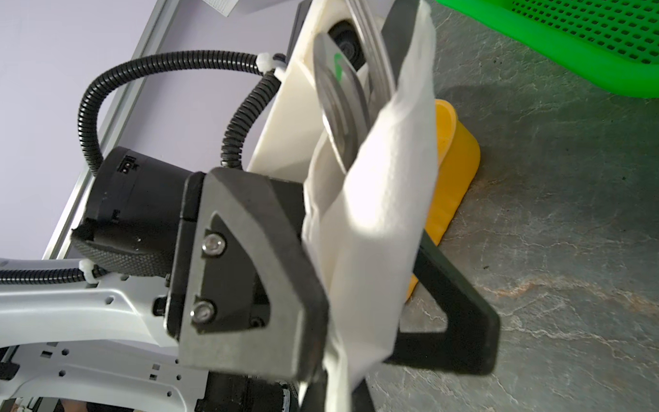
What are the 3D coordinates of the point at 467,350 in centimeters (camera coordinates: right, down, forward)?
(3.5, 3.5, 8.3)

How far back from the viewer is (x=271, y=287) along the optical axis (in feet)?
0.249

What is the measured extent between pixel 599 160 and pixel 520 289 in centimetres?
11.7

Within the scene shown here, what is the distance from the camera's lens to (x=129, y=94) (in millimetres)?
576

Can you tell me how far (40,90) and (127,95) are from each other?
0.127m

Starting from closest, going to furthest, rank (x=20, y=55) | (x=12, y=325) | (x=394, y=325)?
(x=394, y=325) < (x=12, y=325) < (x=20, y=55)

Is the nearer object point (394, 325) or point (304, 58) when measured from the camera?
point (394, 325)

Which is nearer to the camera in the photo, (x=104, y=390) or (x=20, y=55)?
(x=104, y=390)

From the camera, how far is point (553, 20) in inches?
13.46

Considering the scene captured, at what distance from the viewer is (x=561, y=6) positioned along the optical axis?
0.339 meters

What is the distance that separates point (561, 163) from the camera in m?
0.288

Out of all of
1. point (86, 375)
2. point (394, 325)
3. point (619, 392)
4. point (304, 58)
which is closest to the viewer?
point (394, 325)

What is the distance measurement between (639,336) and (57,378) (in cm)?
49.6

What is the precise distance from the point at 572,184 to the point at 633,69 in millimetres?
117

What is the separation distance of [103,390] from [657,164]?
53.5cm

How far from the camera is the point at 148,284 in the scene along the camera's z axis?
0.251 m

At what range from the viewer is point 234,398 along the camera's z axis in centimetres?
42.4

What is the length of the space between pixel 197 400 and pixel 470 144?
1.385ft

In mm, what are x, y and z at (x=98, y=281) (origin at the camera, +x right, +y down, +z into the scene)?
(-179, 54, 255)

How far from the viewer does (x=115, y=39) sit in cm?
56.1

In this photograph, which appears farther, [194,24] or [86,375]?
[194,24]

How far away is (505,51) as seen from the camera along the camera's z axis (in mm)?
389

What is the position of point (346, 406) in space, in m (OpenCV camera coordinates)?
(0.004, 0.037, 0.065)
